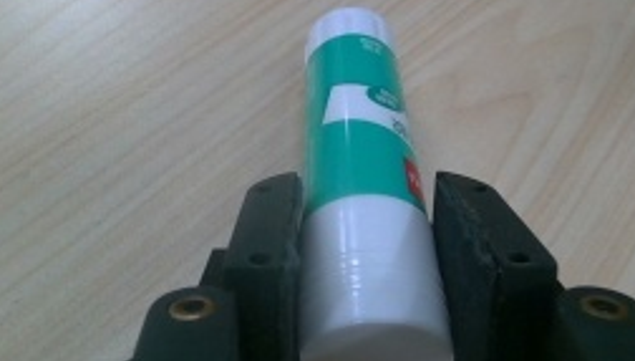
**Question:** Along the viewing direction, how far away is the spot at (x=109, y=177)?
Options: 3.5 inches | 9.9 inches | 5.8 inches
**Answer:** 5.8 inches

**Question:** Q: distance between the spot at (x=535, y=23) and the spot at (x=520, y=342)?
Options: 5.6 inches | 8.6 inches
**Answer:** 5.6 inches

**Question:** In terms of depth, which comes first from the camera: the spot at (x=343, y=185) or the spot at (x=442, y=140)?
Options: the spot at (x=343, y=185) | the spot at (x=442, y=140)
**Answer:** the spot at (x=343, y=185)

**Question:** Which is further into the scene, the spot at (x=520, y=342) or the spot at (x=535, y=23)?
Options: the spot at (x=535, y=23) | the spot at (x=520, y=342)
**Answer:** the spot at (x=535, y=23)

**Question:** whether the spot at (x=623, y=122) is farther from the viewer than the spot at (x=623, y=309)
Options: Yes | No
**Answer:** Yes

**Question:** need distance the spot at (x=343, y=185) to the spot at (x=109, y=177)
Options: 3.2 inches | 2.0 inches | 5.0 inches | 1.3 inches
**Answer:** 3.2 inches

